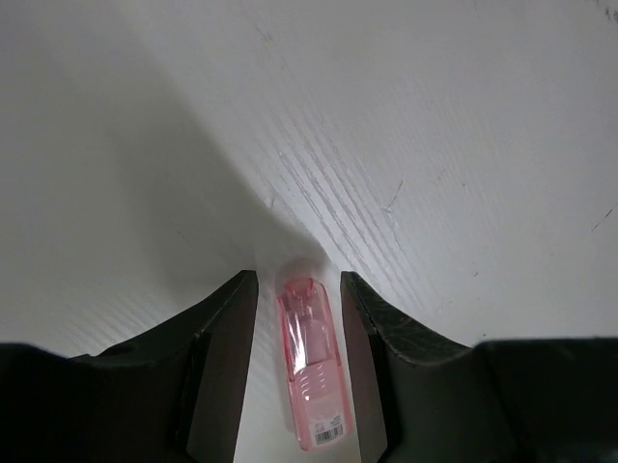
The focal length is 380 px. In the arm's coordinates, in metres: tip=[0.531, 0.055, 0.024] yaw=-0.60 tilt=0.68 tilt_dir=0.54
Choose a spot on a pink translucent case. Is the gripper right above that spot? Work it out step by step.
Pink translucent case: pixel (311, 362)
Going straight down, the gripper lands at: (291, 271)
Offset right in the image ~ 0.005 m
Offset up in the image ~ -0.039 m
Image right, in the arm's axes = (cos(yaw), sin(yaw)) = (cos(-0.60), sin(-0.60)) = (0.825, -0.565)
Image up, in the arm's axes = (-sin(yaw), cos(yaw)) = (0.565, 0.825)
Move = offset right * image right + offset up * image up = 0.005 * (0.825, -0.565) + (-0.039) * (0.565, 0.825) = (-0.018, -0.035) m
Target = tip + move = (0.531, 0.055) + (-0.018, -0.035) = (0.513, 0.020) m
Distance to move = sqrt((-0.018)**2 + (-0.035)**2) = 0.039 m
Lined up (within 0.02 m)? 0.039 >= 0.02, so no
